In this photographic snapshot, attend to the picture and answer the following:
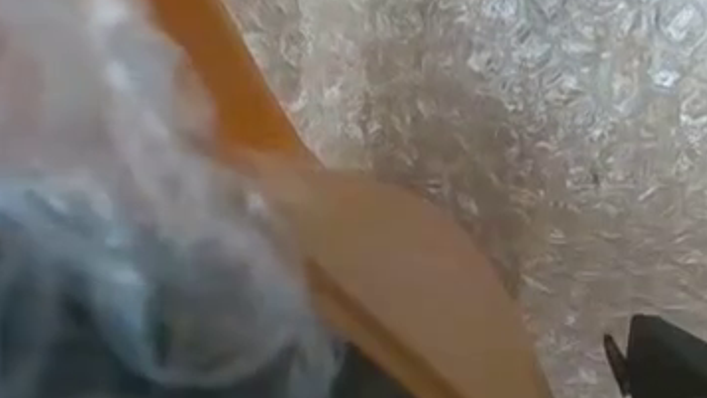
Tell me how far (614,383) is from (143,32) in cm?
12.2

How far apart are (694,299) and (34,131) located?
139mm

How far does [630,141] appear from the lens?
0.13 m

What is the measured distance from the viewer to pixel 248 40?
0.14m

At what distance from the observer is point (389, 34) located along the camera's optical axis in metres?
0.14

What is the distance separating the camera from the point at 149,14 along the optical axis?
5.46 inches

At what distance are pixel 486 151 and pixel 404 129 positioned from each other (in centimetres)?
1.8

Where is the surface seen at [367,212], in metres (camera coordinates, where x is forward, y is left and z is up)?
(0.131, -0.003, -0.003)

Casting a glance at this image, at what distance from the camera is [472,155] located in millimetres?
135

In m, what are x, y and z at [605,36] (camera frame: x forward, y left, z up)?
(0.128, -0.052, 0.034)

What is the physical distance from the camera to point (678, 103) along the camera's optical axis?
0.12 metres

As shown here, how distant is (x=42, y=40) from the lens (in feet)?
0.46

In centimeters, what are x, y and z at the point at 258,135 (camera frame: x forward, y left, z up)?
(13.8, 1.9, 1.3)

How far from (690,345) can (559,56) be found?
6.8 cm

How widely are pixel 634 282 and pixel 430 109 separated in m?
0.06

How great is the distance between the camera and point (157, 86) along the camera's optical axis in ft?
0.45

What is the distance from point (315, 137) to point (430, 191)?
0.088 feet

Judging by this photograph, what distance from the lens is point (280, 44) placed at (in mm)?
142
